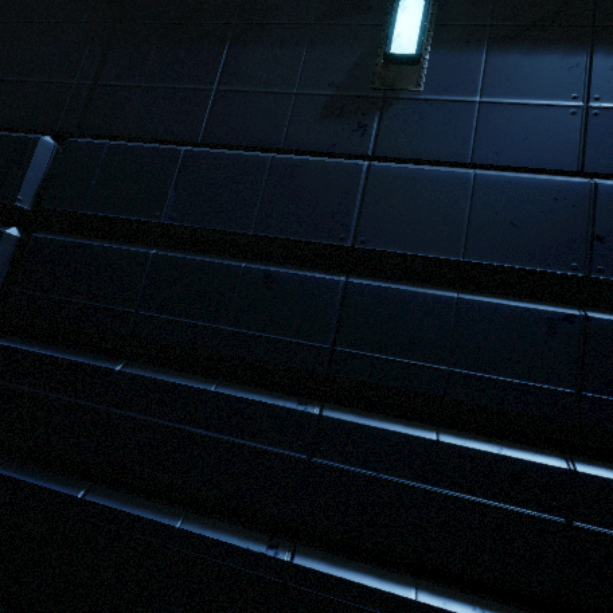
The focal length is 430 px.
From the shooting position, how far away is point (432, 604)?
8.05 feet

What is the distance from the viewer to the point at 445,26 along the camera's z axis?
397cm

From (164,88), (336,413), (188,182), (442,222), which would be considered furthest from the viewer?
(164,88)

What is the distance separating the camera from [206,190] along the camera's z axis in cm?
345

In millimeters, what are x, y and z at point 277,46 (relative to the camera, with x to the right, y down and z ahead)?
(-291, -2375, 4100)

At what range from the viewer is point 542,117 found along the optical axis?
3612 millimetres

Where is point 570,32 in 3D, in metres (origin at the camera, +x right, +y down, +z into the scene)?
(2.07, -2.16, 3.82)

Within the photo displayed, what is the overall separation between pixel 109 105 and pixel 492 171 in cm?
346

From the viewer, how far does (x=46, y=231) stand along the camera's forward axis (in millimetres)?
3566

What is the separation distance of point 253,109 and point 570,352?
3.12m

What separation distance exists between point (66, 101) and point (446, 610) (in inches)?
206

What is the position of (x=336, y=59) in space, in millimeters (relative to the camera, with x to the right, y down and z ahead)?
(239, -2160, 3984)

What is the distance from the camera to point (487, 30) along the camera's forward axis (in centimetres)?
392

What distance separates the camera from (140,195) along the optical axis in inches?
138

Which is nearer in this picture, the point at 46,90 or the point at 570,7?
the point at 570,7

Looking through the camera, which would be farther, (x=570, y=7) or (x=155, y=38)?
(x=155, y=38)

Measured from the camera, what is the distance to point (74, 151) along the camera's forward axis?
3.70 meters

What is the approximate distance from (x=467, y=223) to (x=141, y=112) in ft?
10.1

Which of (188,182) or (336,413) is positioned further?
(188,182)

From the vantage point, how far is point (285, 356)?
2.97m

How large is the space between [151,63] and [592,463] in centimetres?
483

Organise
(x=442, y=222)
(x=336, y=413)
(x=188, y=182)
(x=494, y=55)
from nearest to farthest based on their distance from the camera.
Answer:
(x=336, y=413) → (x=442, y=222) → (x=188, y=182) → (x=494, y=55)

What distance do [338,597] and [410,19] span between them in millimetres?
4381
